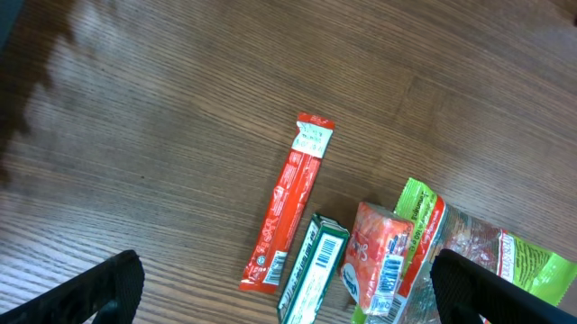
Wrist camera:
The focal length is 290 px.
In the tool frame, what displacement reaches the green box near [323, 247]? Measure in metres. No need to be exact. 0.03 m right, 0.08 m down, 0.10 m forward.
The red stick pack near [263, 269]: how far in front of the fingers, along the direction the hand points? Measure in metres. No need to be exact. 0.11 m.
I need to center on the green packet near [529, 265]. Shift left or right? Right.
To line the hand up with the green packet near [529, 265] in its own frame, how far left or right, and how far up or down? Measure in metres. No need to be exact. 0.22 m right, 0.13 m down.
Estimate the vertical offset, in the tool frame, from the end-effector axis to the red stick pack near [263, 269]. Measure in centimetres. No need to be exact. 11 cm down.
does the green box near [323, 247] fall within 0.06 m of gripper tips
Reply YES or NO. NO.
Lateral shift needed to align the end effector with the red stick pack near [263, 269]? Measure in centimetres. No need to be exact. 2 cm left.
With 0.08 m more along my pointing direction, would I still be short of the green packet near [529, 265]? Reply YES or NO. YES.
